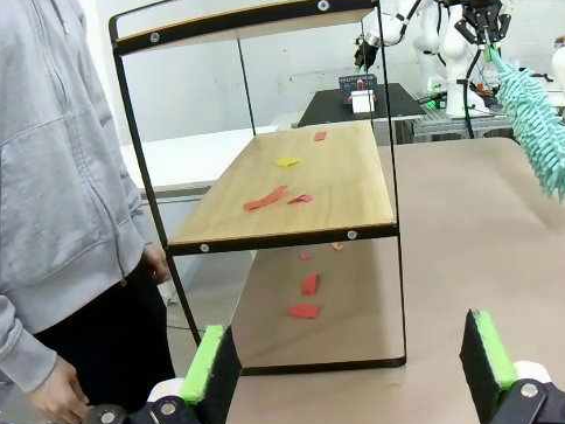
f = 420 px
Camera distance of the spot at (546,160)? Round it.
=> It's 22 inches away.
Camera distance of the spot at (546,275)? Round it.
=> It's 19 inches away.
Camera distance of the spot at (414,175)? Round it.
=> It's 34 inches away.
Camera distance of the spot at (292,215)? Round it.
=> It's 15 inches away.
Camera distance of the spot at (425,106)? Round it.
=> It's 89 inches away.
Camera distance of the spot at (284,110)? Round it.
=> It's 141 inches away.
